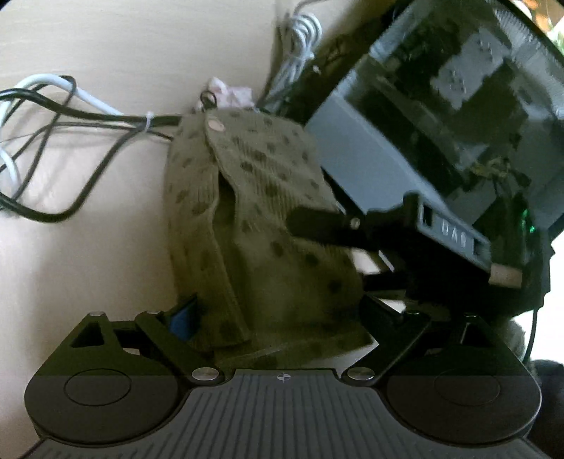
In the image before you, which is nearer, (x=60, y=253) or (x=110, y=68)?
(x=60, y=253)

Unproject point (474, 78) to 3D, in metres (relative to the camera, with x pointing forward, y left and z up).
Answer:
(0.225, -0.248, 0.196)

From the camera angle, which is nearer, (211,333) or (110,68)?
(211,333)

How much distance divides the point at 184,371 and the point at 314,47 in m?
0.38

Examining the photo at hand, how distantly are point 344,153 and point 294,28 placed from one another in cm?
18.9

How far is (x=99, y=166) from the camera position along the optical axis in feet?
0.54

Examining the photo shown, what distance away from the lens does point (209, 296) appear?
4.84 inches

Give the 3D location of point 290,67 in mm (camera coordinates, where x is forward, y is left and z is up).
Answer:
(331, -13, 240)

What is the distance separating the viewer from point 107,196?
0.512ft

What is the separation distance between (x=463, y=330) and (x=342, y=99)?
1.103 ft

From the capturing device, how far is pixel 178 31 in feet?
0.57

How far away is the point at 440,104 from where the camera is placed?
283 millimetres

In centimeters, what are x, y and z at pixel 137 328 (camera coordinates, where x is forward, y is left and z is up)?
(7.9, 5.2, -3.4)

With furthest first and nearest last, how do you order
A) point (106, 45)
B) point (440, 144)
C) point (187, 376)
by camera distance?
point (440, 144)
point (106, 45)
point (187, 376)

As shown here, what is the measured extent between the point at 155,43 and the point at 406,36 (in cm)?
32.3

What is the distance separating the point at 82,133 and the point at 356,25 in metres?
0.41

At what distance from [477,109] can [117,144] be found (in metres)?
0.41

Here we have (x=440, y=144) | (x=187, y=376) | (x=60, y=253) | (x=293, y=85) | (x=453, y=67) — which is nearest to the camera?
(x=187, y=376)

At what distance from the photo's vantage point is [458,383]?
0.153 feet

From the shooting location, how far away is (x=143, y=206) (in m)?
0.17

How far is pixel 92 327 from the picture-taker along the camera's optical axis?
0.07 metres

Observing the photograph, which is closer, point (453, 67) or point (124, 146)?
point (124, 146)

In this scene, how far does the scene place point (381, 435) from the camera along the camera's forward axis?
0.04m
